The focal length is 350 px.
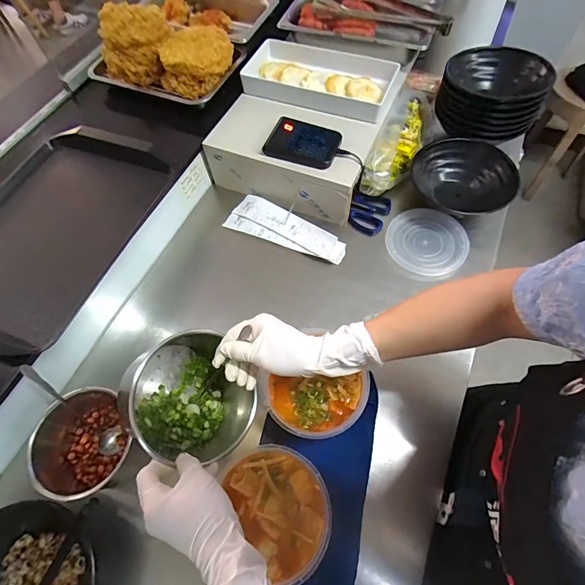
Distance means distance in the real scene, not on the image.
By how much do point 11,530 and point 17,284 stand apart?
520 millimetres

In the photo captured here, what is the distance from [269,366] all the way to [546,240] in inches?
73.01

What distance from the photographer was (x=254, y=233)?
696 millimetres

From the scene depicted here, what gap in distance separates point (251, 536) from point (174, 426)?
0.520 feet

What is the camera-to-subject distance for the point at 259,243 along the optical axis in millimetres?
689

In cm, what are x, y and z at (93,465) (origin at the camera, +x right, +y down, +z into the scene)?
(-28.9, 25.2, 51.0)

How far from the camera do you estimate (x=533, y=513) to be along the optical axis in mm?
322

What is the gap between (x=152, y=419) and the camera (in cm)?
46.4

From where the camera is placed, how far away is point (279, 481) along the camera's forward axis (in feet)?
1.422

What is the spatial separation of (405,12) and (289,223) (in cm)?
47.7

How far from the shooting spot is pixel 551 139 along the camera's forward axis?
178.8 cm

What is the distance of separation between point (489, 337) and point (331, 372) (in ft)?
0.574

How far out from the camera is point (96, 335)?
631 millimetres

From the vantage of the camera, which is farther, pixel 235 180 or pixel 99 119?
pixel 99 119

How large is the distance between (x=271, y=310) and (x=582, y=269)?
463 millimetres

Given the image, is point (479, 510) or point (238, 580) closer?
point (238, 580)

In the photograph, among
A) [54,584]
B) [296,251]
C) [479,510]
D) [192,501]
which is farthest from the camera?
[296,251]

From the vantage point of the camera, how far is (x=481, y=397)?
1.955 ft

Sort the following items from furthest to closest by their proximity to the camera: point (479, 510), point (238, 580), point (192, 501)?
point (479, 510) > point (192, 501) > point (238, 580)

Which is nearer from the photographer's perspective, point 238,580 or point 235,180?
point 238,580

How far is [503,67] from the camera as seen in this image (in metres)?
0.703

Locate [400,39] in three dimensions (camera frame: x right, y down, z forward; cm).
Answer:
(22.8, -53.5, 74.1)

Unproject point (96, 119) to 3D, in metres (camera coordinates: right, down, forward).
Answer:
(-0.458, -0.403, 0.818)
